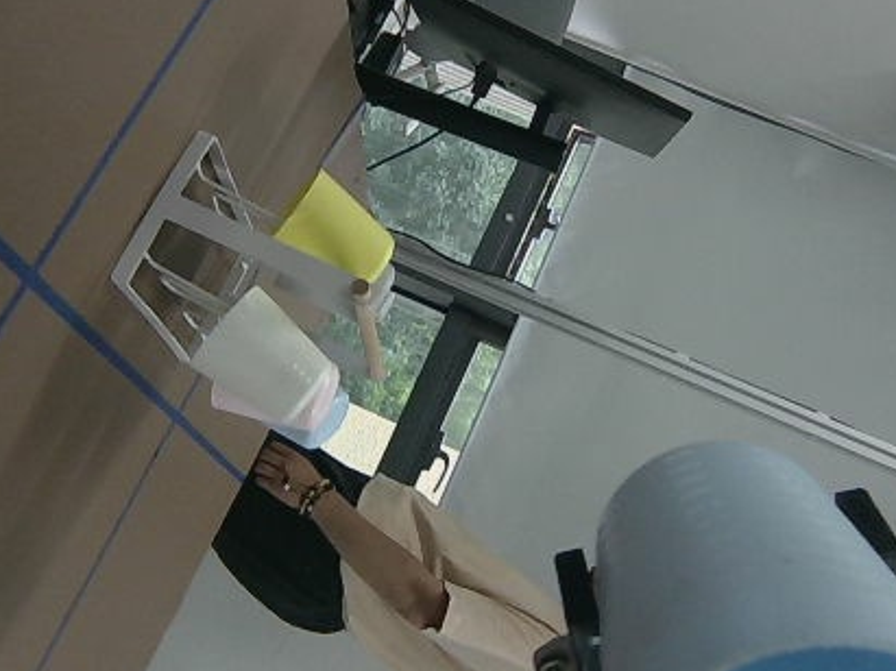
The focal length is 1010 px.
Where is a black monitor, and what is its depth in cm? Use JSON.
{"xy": [530, 66], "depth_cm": 110.1}
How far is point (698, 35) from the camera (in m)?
2.869
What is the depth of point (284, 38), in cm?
85.8
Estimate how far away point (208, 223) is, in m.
0.744
